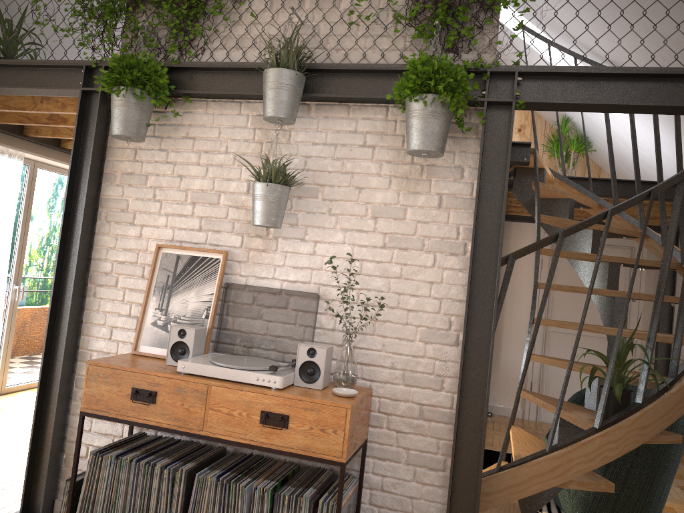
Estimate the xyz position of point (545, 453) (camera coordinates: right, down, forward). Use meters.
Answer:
(0.95, 1.04, 2.77)

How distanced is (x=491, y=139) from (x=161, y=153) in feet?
5.79

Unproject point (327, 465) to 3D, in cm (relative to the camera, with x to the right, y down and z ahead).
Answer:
(-7, 113, 286)

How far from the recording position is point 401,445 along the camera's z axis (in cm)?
278

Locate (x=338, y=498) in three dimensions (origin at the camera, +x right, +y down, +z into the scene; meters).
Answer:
(-0.01, 1.07, 2.37)

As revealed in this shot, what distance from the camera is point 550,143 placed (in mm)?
6716

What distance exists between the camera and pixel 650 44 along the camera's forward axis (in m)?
4.01

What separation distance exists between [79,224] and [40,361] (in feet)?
11.4

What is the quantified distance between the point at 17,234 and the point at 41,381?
2.92 metres

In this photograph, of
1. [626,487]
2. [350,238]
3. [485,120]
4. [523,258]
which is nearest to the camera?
[485,120]

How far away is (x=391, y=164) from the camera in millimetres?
2918

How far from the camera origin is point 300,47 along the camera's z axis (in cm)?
295

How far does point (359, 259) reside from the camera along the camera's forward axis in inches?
115

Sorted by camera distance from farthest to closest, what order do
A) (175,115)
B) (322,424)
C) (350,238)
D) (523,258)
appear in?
1. (523,258)
2. (175,115)
3. (350,238)
4. (322,424)

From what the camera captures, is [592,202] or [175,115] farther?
[592,202]

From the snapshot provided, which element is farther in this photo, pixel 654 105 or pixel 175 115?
pixel 175 115

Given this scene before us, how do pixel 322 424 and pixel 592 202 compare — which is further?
pixel 592 202

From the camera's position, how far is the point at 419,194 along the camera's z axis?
2.87 m

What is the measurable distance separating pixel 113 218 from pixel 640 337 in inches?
120

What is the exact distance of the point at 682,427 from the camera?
3.79 meters

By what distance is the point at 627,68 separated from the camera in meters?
2.65

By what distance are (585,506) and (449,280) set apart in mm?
2189

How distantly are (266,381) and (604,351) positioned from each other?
5.58 m
